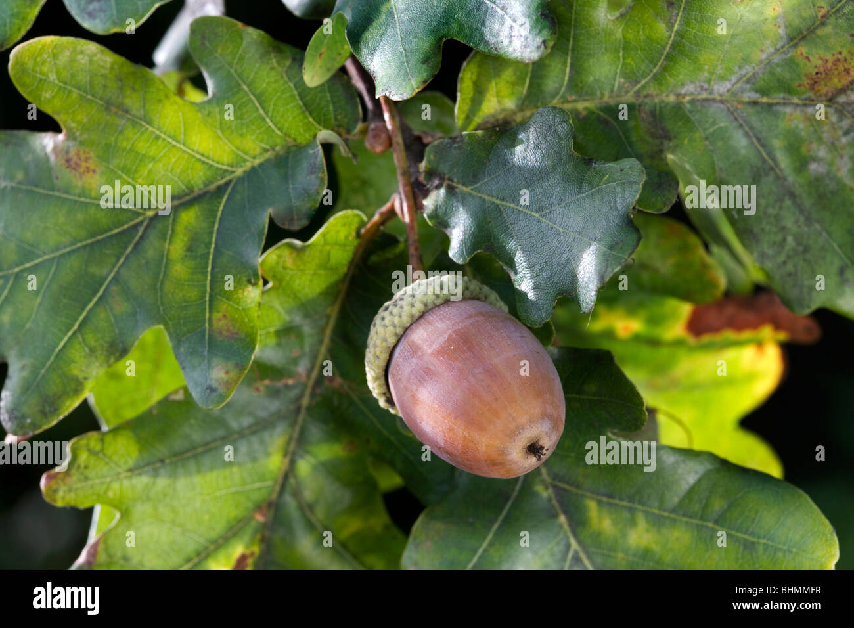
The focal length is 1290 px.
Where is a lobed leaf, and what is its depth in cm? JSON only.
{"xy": [535, 209], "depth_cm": 13.5}
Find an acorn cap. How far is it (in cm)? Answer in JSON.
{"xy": [407, 316], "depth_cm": 14.2}
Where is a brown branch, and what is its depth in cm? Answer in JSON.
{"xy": [403, 179], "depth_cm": 14.6}
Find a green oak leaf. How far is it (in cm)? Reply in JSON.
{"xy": [622, 502], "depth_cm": 15.3}
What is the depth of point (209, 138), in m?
0.15
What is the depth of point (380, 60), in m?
0.13
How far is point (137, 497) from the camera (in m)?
0.16
